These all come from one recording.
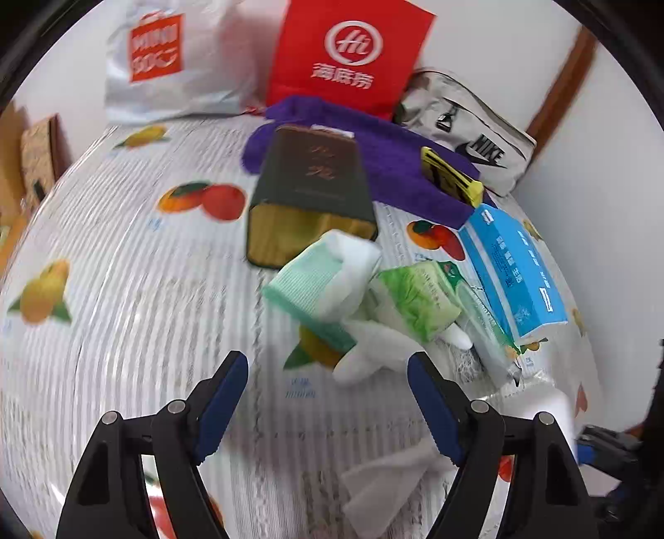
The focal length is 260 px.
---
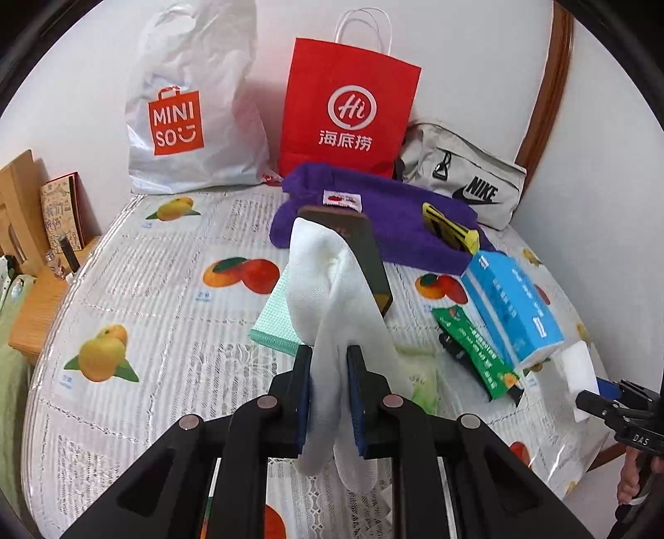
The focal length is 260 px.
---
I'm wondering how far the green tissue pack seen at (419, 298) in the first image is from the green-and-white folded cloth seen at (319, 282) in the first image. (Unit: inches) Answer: 2.5 inches or so.
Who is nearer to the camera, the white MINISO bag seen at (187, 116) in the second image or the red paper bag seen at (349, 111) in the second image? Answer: The white MINISO bag is the nearer one.
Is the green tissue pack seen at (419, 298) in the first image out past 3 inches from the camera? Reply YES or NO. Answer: YES
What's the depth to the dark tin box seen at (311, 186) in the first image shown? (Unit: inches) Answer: I'd say 5.8 inches.
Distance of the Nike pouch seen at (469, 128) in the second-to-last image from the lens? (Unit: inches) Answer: It's roughly 13.9 inches from the lens.
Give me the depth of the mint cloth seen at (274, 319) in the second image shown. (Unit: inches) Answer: I'd say 6.1 inches.
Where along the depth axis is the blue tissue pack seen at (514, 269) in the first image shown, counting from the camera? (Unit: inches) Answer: Estimated at 8.0 inches.
